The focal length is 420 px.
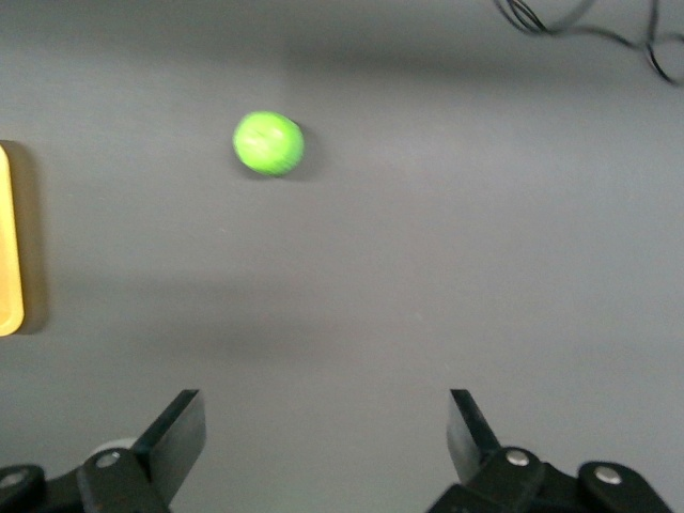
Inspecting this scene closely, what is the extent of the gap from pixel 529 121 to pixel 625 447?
19.74 inches

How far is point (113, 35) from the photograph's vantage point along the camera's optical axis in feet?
1.661

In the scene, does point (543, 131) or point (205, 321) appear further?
point (205, 321)

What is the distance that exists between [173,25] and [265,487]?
65.5 cm

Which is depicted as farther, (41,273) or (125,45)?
(41,273)

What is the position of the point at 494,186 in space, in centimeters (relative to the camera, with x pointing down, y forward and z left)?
(-9.4, 54.1, -19.6)

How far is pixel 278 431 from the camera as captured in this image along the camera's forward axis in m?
0.608

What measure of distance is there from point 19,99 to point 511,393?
769 mm

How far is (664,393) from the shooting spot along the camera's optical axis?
1.958ft

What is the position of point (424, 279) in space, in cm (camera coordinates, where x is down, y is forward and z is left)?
(2.9, 56.4, -10.9)

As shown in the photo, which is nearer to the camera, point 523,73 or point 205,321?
point 523,73

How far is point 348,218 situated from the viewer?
21.61 inches

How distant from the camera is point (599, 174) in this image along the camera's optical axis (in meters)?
0.538

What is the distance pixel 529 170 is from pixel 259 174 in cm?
35.2

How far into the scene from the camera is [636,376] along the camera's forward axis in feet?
1.941

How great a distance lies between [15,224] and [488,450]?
2.158 feet

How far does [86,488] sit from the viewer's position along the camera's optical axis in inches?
3.73

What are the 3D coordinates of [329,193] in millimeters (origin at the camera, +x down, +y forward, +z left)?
(-84, 543, 20)

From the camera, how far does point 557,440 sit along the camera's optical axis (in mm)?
611

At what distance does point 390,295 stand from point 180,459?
453 millimetres

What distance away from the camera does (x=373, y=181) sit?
54.0cm
